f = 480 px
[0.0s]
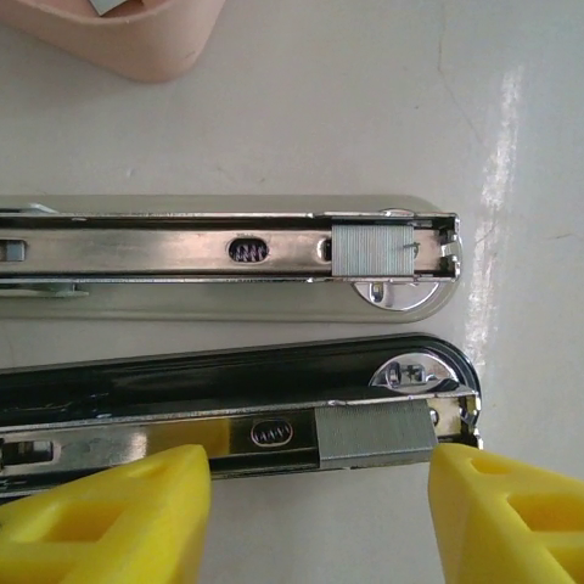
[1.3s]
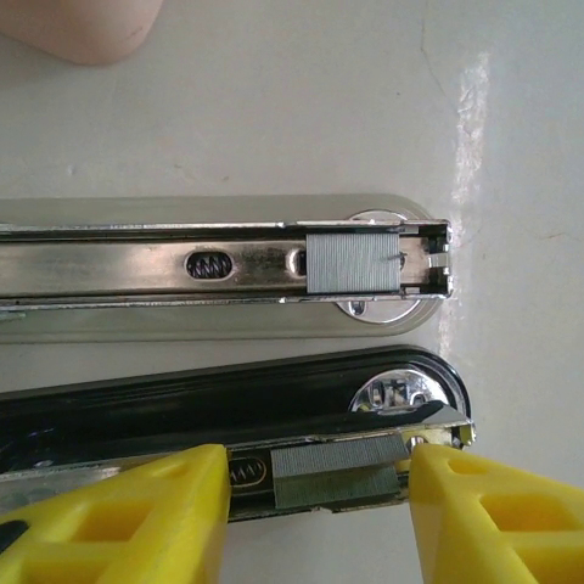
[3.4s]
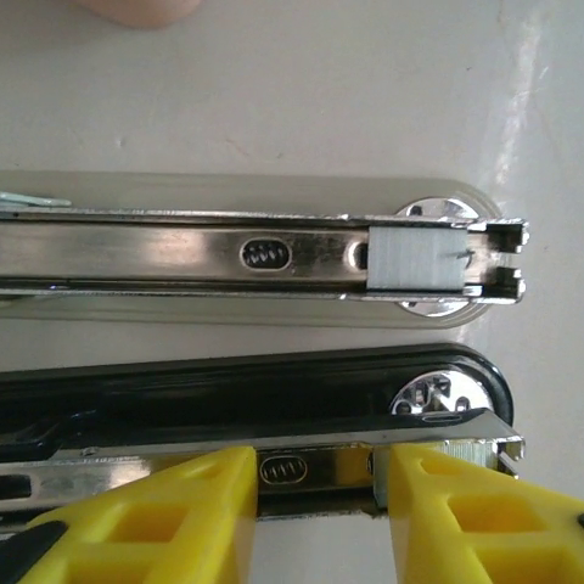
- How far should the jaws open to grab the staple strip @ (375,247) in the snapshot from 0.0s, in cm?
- about 1.2 centimeters
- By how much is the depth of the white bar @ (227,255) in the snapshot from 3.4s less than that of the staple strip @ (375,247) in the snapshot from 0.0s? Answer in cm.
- 2.2 centimeters
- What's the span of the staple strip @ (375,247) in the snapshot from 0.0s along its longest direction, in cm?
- about 2.0 centimeters
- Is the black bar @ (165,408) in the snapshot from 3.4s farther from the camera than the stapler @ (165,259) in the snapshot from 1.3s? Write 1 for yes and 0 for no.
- 1
